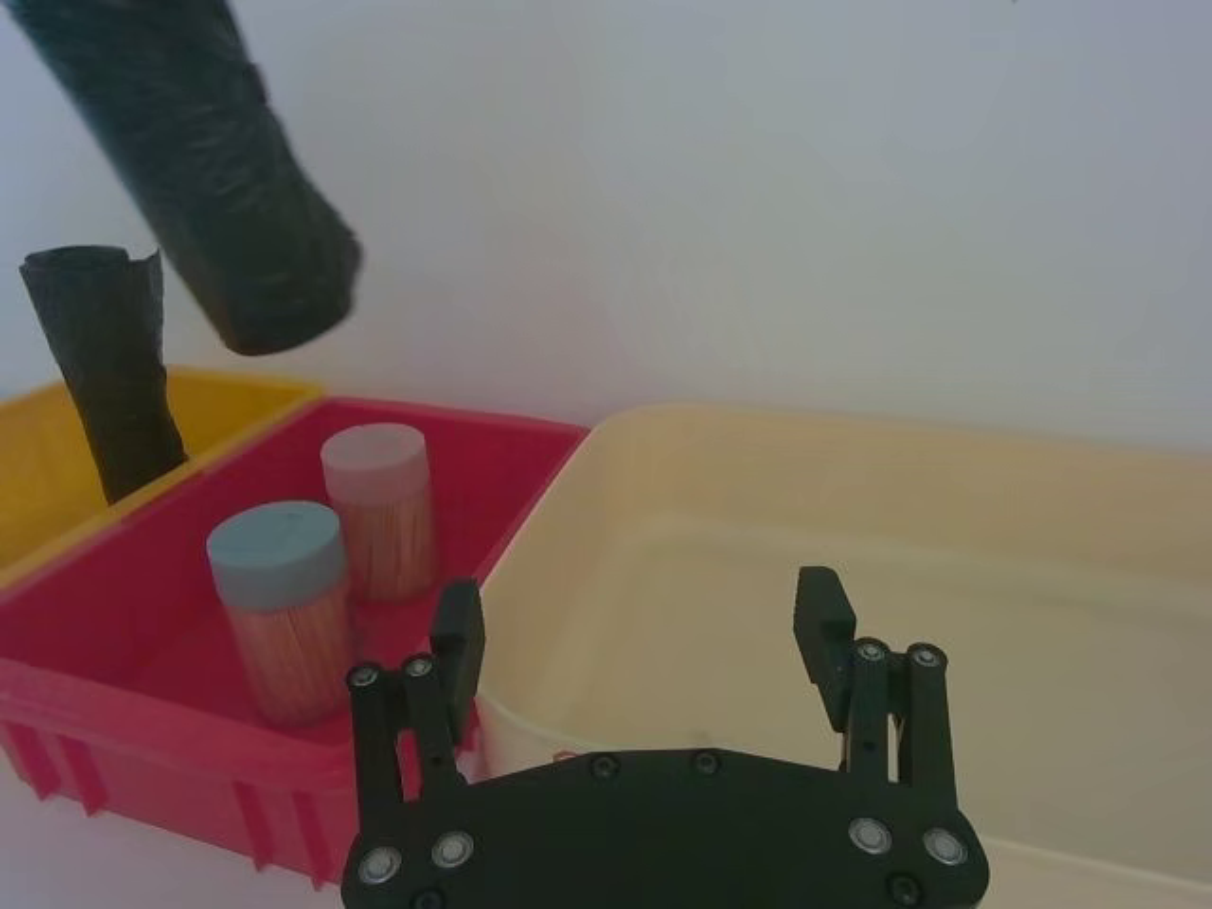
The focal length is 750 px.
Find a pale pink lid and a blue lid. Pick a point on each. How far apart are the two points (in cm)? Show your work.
Pale pink lid: pixel (375, 463), depth ≈ 34.7 cm
Blue lid: pixel (275, 553), depth ≈ 28.0 cm
Gap across the image ≈ 3.8 cm
Depth gap = 34.7 - 28.0 = 6.7 cm
Distance = sqrt(gap across the image^2 + depth gap^2) = sqrt(3.8^2 + 6.7^2) = 7.7 cm
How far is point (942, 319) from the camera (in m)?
0.37
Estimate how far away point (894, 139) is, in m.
0.34
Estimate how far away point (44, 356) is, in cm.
56.9
